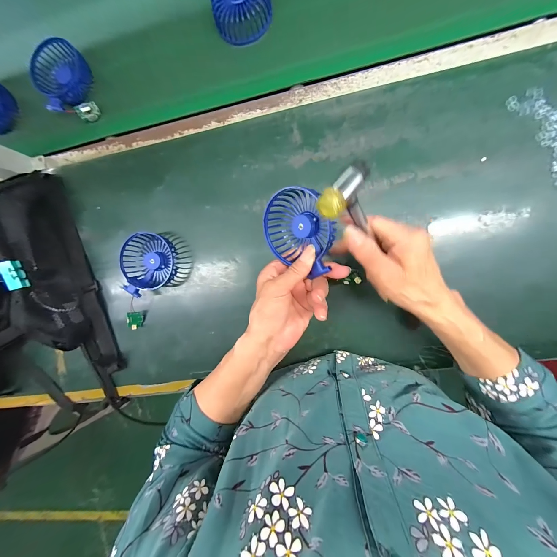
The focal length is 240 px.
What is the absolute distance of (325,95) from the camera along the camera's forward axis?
34.3 centimetres

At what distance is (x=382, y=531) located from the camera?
0.522ft

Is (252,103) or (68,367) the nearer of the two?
(252,103)

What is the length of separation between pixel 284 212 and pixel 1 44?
0.720 meters

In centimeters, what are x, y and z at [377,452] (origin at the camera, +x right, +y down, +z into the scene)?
(8.9, 15.6, 21.1)

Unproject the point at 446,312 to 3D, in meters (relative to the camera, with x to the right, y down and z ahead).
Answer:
(0.165, 0.033, 0.231)

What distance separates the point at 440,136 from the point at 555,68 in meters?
0.159

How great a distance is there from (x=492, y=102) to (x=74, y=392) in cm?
79.9

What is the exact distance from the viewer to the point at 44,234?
37.3cm

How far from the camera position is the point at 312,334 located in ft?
1.197

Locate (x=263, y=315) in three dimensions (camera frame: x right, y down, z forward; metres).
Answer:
(-0.016, 0.040, 0.253)

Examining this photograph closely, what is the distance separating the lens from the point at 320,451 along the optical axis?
0.219 metres

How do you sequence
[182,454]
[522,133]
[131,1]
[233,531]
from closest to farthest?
[233,531]
[182,454]
[522,133]
[131,1]

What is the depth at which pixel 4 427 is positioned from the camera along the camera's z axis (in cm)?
67.3

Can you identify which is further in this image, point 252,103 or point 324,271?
point 252,103

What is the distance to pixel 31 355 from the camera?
46.3 centimetres

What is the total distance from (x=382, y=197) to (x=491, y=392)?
0.874ft

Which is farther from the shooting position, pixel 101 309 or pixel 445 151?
pixel 101 309

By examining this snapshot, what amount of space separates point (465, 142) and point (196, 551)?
1.671 feet

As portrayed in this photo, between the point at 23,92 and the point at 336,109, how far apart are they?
550 mm

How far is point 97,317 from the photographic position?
0.407 meters

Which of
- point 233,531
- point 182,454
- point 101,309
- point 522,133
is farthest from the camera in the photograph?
point 101,309

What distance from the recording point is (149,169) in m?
0.364
